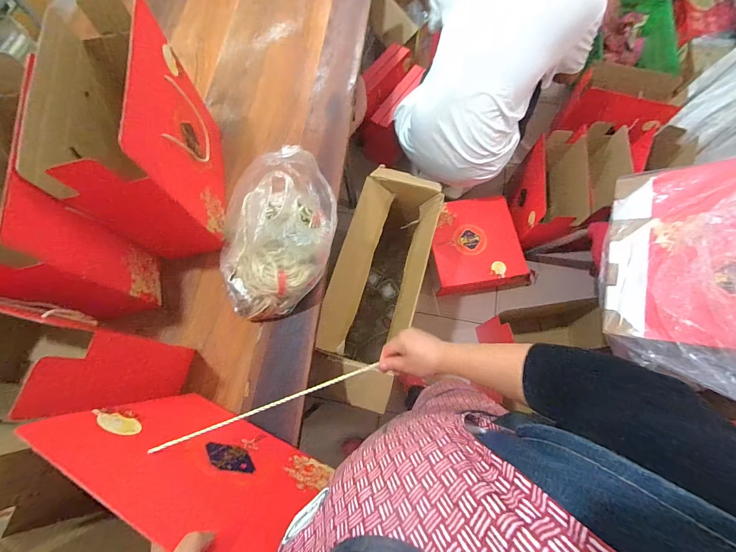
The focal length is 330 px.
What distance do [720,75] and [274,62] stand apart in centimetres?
159.6

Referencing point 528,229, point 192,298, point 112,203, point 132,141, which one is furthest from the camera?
point 528,229

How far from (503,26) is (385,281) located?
2.976 feet

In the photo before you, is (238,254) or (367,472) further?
(238,254)

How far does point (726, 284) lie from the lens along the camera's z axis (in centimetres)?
78.0

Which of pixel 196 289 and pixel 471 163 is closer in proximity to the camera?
pixel 196 289

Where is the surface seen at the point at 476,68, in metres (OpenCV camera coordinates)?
(0.310, -0.595, 0.946)

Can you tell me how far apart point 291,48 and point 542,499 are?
1.178m

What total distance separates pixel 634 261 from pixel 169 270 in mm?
1230

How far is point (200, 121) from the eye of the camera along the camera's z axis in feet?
2.303

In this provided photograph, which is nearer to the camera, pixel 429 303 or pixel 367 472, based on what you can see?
pixel 367 472

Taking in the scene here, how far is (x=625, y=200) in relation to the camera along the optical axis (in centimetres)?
102.1

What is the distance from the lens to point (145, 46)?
565 mm

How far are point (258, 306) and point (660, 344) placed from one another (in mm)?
1002

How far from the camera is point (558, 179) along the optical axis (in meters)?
1.352

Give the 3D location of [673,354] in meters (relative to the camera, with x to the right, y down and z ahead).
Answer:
(0.755, 0.194, 0.815)

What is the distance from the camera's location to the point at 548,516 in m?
0.151

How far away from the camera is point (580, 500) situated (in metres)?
0.142

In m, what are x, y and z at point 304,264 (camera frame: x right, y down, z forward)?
(-0.140, -0.025, 0.720)

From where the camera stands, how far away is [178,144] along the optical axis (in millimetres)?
624

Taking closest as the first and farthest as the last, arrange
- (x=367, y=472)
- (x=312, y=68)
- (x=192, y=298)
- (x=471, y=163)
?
1. (x=367, y=472)
2. (x=192, y=298)
3. (x=312, y=68)
4. (x=471, y=163)

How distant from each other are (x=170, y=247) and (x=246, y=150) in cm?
30.4

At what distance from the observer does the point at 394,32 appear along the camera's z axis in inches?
61.96
